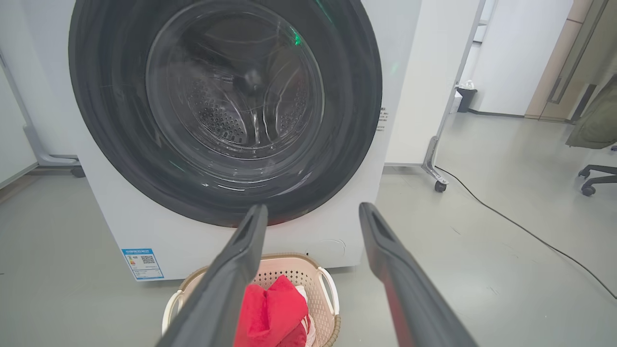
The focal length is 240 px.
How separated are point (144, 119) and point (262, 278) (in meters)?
0.38

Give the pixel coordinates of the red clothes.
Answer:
(272,313)

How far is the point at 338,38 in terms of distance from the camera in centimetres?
34.1

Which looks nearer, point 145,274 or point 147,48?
point 147,48

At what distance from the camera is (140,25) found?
0.31m

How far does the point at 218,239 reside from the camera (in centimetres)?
52.0

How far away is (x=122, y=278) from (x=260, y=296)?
14.65 inches

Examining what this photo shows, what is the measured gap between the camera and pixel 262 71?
396mm

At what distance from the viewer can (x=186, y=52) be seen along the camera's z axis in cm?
36.7

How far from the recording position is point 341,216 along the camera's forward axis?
56.1 centimetres

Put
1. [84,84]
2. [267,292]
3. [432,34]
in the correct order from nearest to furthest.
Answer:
1. [84,84]
2. [267,292]
3. [432,34]

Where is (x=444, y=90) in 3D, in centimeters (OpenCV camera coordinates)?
(58.2, -40.8, 100.5)

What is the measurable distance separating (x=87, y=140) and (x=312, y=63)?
0.38 meters

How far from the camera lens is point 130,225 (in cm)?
47.0

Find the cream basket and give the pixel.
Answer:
(323, 284)

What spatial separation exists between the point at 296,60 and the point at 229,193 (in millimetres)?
258

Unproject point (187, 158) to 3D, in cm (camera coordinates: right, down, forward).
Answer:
(-22.3, -4.7, 42.6)

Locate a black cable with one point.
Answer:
(530,233)

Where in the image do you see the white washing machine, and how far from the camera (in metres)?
(116,226), 0.465 metres

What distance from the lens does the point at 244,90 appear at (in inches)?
16.38

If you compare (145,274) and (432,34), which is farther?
(432,34)
